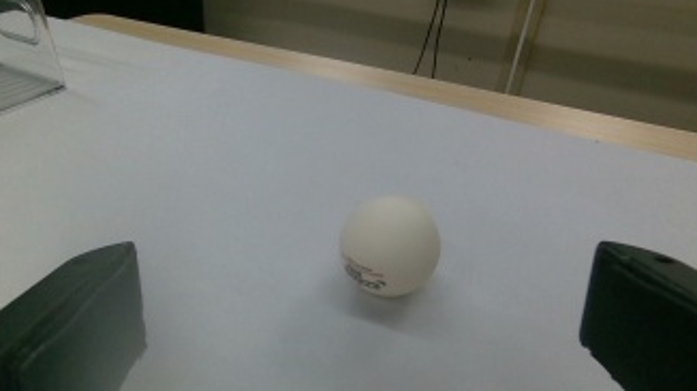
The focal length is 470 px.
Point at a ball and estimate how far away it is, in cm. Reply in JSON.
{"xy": [390, 246], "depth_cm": 17.2}
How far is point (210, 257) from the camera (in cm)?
21.0
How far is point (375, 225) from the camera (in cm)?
17.7
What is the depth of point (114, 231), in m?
0.22
